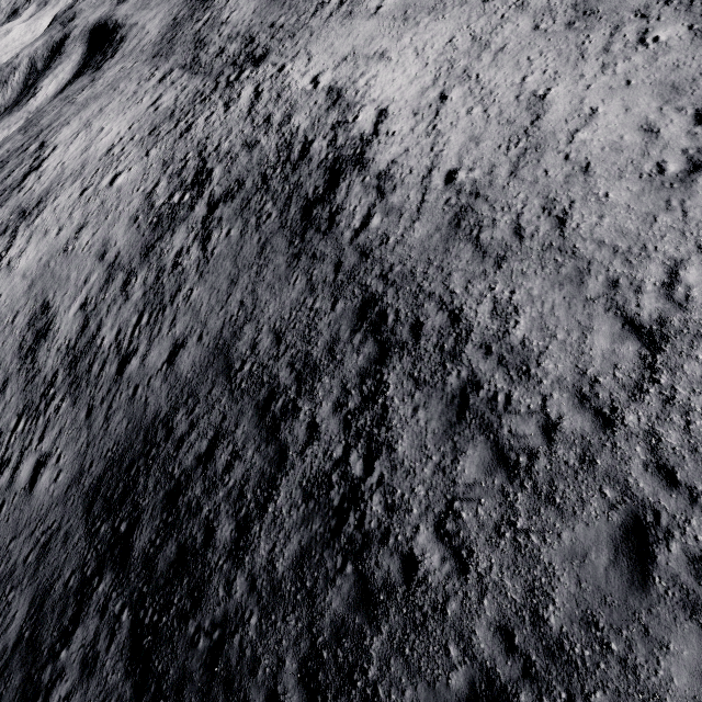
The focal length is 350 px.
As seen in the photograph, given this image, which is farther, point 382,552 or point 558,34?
point 558,34

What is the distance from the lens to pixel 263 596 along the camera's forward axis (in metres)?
8.51

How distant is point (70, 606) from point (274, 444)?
8661 millimetres

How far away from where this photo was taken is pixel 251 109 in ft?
72.4

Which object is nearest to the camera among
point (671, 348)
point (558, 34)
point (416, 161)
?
point (671, 348)

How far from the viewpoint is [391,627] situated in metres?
7.07

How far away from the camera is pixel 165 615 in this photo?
9.52 meters

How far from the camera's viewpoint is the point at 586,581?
6188mm

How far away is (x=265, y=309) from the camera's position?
12.9 metres

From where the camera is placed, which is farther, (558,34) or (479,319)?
(558,34)

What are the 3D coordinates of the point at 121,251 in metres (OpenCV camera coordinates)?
(-12.68, -5.48, 19.38)

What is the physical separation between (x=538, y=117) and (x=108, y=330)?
2005cm

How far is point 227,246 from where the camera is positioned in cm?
1576

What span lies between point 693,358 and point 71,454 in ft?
65.7

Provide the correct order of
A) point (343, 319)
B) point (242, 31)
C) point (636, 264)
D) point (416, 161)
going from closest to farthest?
point (636, 264) → point (343, 319) → point (416, 161) → point (242, 31)

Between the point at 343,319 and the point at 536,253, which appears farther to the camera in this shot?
the point at 343,319

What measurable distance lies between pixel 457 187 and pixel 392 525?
424 inches

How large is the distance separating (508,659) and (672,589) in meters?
2.95

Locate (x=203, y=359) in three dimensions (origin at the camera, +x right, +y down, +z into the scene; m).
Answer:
(-5.52, 0.31, 13.13)

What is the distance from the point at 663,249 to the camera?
8.45 metres

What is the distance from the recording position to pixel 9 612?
1232 centimetres

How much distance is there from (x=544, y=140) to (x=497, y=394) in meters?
9.29

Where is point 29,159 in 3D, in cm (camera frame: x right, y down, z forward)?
(-3224, -1917, 3516)
